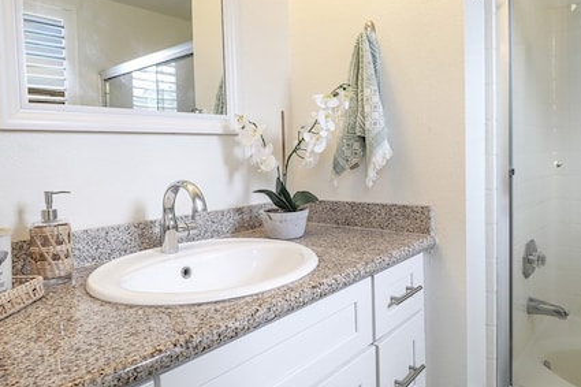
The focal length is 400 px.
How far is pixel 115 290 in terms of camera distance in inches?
25.7

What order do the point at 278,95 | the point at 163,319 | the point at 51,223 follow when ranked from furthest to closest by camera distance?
the point at 278,95 > the point at 51,223 > the point at 163,319

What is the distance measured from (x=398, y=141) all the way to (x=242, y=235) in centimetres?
54

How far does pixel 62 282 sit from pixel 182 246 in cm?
28

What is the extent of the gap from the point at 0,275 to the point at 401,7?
1.16 meters

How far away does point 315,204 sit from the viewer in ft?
4.47

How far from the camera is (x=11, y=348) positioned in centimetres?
49

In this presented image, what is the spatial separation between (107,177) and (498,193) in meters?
1.11

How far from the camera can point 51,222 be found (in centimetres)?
73

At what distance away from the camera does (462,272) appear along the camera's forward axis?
1126 mm

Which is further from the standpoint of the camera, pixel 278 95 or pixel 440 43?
pixel 278 95

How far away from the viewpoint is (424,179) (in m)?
1.16

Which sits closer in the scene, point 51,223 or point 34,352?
point 34,352

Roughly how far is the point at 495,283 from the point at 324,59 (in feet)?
2.88

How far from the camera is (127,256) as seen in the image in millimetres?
861

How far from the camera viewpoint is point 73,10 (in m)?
0.49

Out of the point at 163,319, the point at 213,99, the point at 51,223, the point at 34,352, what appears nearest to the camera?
the point at 34,352

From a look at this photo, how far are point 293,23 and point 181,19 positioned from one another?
63cm

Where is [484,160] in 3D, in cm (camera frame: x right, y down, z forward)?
(58, -10, 122)

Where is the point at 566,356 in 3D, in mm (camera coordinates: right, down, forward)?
(980, 578, 1479)

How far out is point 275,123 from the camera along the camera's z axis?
51.9 inches

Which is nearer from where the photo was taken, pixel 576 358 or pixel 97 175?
pixel 97 175

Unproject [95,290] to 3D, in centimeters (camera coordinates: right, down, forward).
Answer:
(-33, 16, 66)
